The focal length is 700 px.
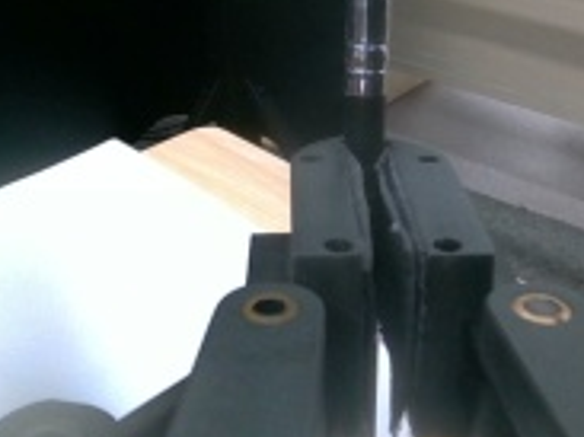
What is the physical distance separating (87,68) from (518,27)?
889 mm

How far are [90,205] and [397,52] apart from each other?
51.95 inches

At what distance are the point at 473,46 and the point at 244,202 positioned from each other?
1.149 metres

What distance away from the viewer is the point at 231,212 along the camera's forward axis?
1.700 feet

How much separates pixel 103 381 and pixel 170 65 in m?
1.084

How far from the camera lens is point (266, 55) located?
1478 mm

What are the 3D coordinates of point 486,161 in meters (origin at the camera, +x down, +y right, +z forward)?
(-0.153, 0.513, 1.811)

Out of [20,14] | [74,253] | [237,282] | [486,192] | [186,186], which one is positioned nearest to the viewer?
[237,282]

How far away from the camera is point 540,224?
1.604 meters

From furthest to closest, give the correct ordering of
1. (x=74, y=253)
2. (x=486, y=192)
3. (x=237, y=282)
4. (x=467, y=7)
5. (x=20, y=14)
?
(x=486, y=192)
(x=467, y=7)
(x=20, y=14)
(x=74, y=253)
(x=237, y=282)

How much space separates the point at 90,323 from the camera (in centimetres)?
42.9

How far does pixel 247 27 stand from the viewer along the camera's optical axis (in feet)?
4.832

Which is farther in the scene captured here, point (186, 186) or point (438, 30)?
point (438, 30)

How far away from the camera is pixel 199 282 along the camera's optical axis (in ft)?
1.495

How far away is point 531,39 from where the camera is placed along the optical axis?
1.437 metres

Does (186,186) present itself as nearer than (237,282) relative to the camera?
No

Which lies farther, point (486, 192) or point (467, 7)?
point (486, 192)

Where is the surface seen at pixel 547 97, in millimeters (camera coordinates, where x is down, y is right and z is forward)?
(-264, 554, 1475)

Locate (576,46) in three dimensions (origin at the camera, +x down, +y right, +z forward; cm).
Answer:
(-35.0, 57.7, 137.0)

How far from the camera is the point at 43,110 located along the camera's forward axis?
1206mm

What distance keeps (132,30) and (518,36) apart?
2.651ft

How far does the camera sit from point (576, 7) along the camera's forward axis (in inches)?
52.44

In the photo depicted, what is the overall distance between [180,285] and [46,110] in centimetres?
86.8
